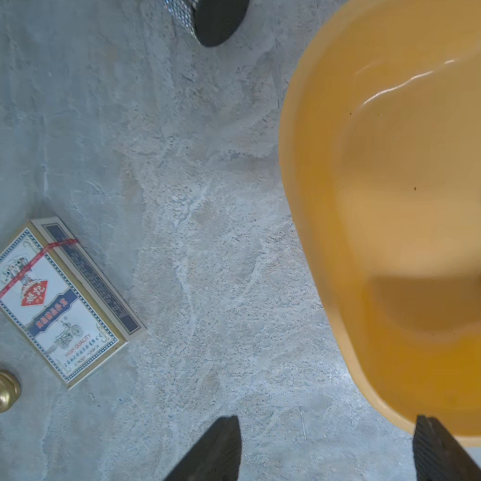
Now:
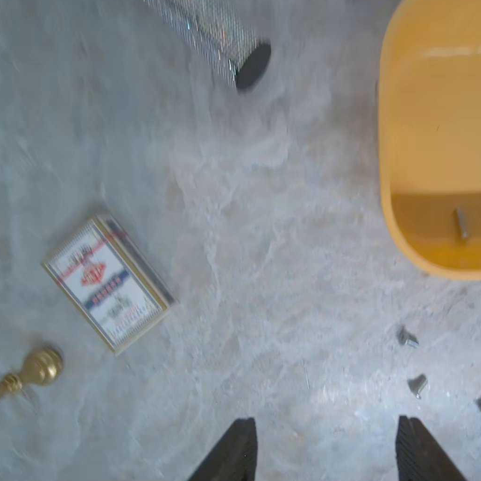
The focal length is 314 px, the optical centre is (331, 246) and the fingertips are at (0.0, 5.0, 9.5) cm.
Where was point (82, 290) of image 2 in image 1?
[23, 311]
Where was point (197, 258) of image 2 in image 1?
[165, 274]
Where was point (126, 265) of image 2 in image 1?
[72, 284]
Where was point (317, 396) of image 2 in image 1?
[316, 450]
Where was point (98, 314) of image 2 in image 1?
[44, 341]
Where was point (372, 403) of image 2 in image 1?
[387, 465]
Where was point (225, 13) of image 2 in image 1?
out of view
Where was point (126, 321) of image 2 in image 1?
[77, 352]
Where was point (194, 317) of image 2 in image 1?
[164, 346]
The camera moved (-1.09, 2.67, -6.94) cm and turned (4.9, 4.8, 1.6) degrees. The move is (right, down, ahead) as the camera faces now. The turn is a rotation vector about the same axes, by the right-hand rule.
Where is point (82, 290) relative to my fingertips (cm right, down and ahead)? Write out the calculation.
In image 1: (23, 311)
Lens distortion: small
With the camera's turn undone = (23, 311) rotated by (-4.9, -4.8, -1.6) degrees = (-40, 357)
Shift in x = -40 - 82 = -122 px
Pixels from centre = -40 - 331 = -371 px
Depth = (focal length * move right - pixels from centre * move ahead) / shift = (314 * (-1.09) - (-371) * (-6.94)) / (-122) = (-342.26 - 2574.74) / (-122) = -2917 / (-122) = 23.9 cm
Right of the camera: about -19.0 cm
Down from the camera: about 3.1 cm
Offset = (right, down, depth) - fingertips = (-19.0, 3.1, 23.9) - (0.0, 5.0, 9.5) = (-19.0, -1.9, 14.4) cm
Is that point where the fingertips would close? no
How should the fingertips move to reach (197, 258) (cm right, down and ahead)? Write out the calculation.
In image 1: (165, 274)
Lens distortion: small
With the camera's turn undone = (165, 274) rotated by (-4.9, -4.8, -1.6) degrees = (129, 309)
Shift in x = 129 - 197 = -68 px
Pixels from centre = 129 - 331 = -202 px
Depth = (focal length * move right - pixels from centre * move ahead) / shift = (314 * (-1.09) - (-202) * (-6.94)) / (-68) = (-342.26 - 1401.88) / (-68) = -1744.14 / (-68) = 25.6 cm
Right of the camera = (x - centre x) * depth / focal length = (197 - 331) * 25.6 / 314 = -10.9 cm
Down from the camera = (y - centre y) * depth / focal length = (258 - 246) * 25.6 / 314 = 1.0 cm
Offset = (right, down, depth) - fingertips = (-10.9, 1.0, 25.6) - (0.0, 5.0, 9.5) = (-10.9, -4.0, 16.1) cm
Is that point where the fingertips would close? no
